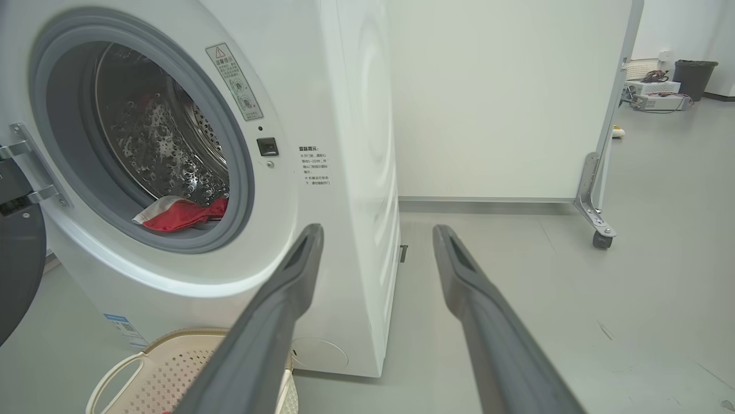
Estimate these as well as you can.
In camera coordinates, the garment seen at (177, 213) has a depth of 0.504 metres.
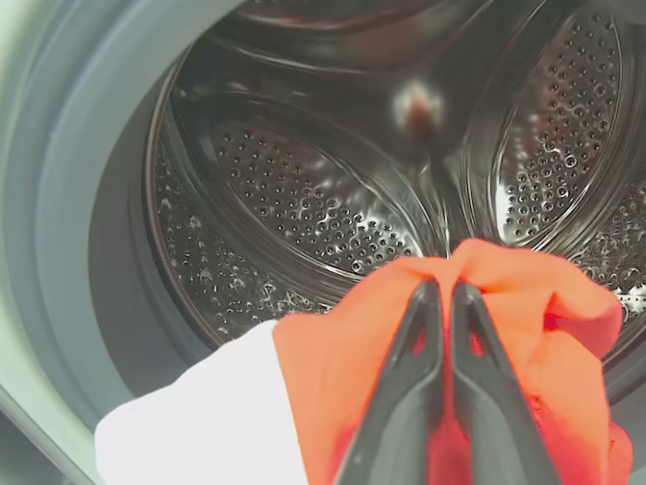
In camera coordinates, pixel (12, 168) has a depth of 0.166 metres.
